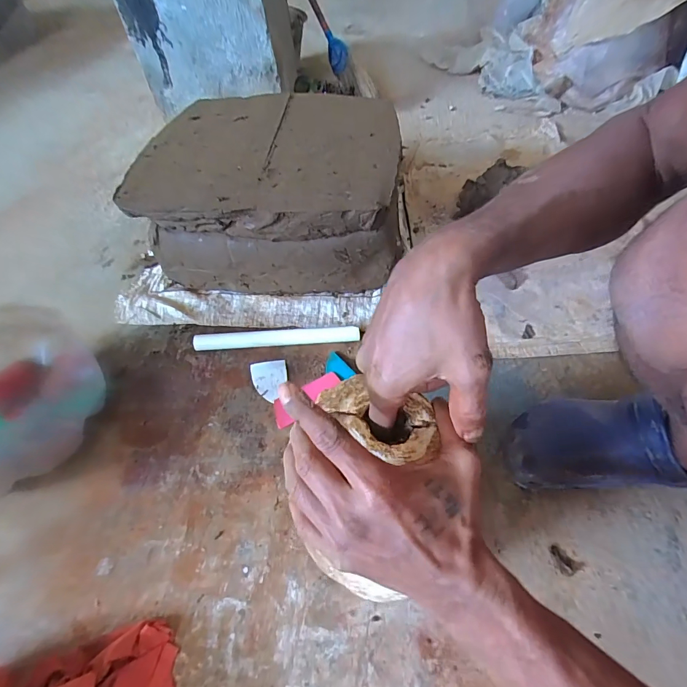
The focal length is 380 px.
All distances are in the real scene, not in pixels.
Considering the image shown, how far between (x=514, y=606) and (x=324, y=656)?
0.857 ft

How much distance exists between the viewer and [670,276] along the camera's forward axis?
161mm

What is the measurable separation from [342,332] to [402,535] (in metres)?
0.413

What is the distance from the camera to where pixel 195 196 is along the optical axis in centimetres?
56.7

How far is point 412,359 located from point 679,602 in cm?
43.1

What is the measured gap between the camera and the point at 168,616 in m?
0.413

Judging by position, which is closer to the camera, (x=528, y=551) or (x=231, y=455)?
(x=528, y=551)

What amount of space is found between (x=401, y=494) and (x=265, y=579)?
0.961ft

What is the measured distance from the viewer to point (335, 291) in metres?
0.686

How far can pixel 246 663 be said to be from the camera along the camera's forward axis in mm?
387

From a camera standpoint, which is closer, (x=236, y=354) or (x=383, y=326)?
(x=383, y=326)

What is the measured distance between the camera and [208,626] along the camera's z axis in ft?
1.334

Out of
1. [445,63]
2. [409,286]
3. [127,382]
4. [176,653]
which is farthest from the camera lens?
[445,63]

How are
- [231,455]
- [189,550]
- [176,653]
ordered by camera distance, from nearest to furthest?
[176,653] < [189,550] < [231,455]

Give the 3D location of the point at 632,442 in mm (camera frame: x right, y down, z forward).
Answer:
(333, 113, 439)

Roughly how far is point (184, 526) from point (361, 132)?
26.10 inches

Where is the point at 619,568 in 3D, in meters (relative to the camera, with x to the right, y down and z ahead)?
(0.302, 0.247, 0.418)

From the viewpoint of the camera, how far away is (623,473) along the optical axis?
0.428m

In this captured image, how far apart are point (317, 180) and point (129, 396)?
43.6 centimetres

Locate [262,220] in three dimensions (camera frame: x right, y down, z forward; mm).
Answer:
(-117, -178, 555)

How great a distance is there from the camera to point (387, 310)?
26.2 cm

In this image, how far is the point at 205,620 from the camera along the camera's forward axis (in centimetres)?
41.0

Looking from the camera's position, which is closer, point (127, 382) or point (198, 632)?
point (198, 632)
